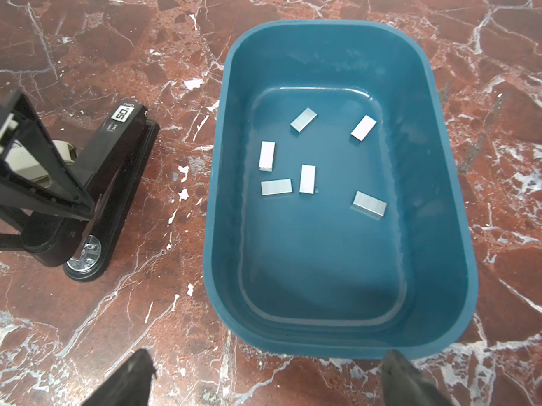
### Say whether the spot at column 428, row 95 is located less than 50 cm from the camera that shot this. (Y/N)
Y

### Is the spot at column 382, row 110 or the tub at column 232, row 211 the nearer one? Reply in plain English.
Should be the tub at column 232, row 211.

### Depth to the spot at column 231, row 346, please. Use cm. Reply in plain English.
About 21.3 cm.

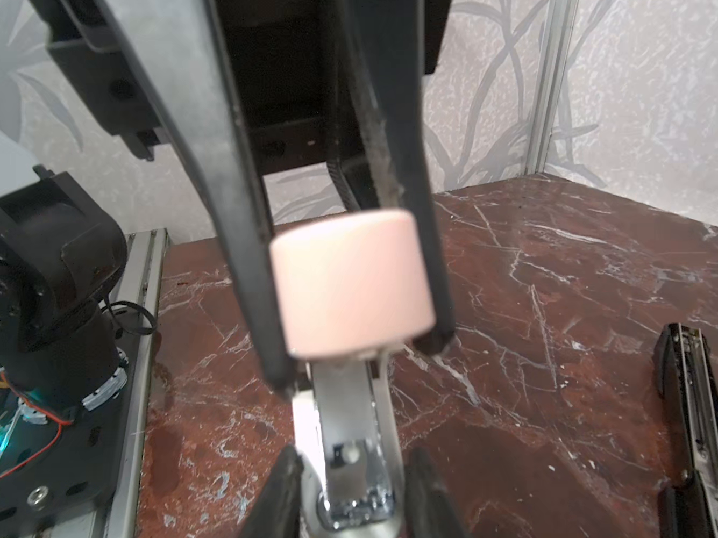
### Say whether the spot at column 28, row 206 is located less than 14 cm from the camera that shot this. (Y/N)
N

### Is the spot at column 530, row 424 or the spot at column 609, row 8 the nearer one? Reply in plain English.
Should be the spot at column 530, row 424.

### Depth to the spot at column 22, row 216, please. Use cm. Reply in plain English.
About 19.8 cm.

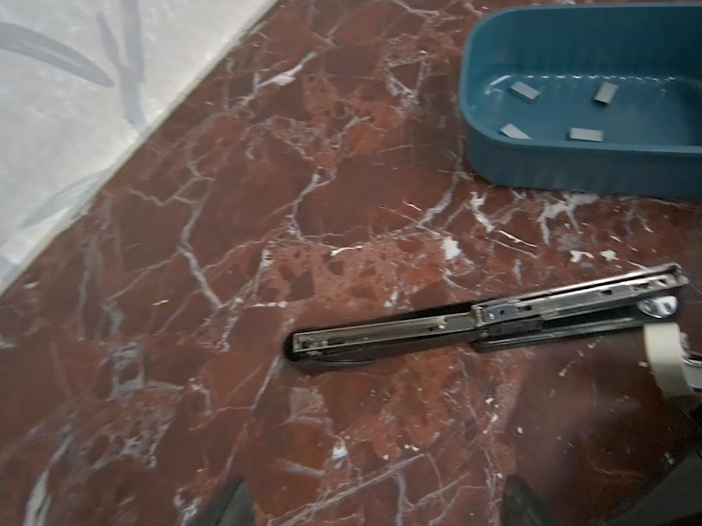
### Say whether the black stapler at column 426, row 335 is located less than 10 cm from the camera that shot this. (Y/N)
N

### Is the spot at column 252, row 187 or the spot at column 612, row 405 the nearer one? Reply in plain English.
Should be the spot at column 612, row 405.

### Depth to the spot at column 203, row 421, please. Use cm. Reply in plain English.
About 31.1 cm.

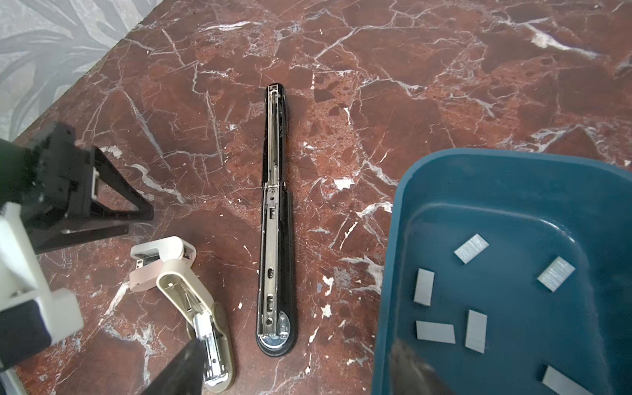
### Say whether the spot at column 599, row 284 is located less than 50 cm from the camera that shot this. (Y/N)
Y

### Is the long black stapler at column 275, row 230 or the blue tray at column 394, row 250 the nearer one? Reply in plain English.
Should be the blue tray.

### Depth to the opened beige stapler at column 198, row 317, please. Use cm. Reply in plain English.
About 22.2 cm.

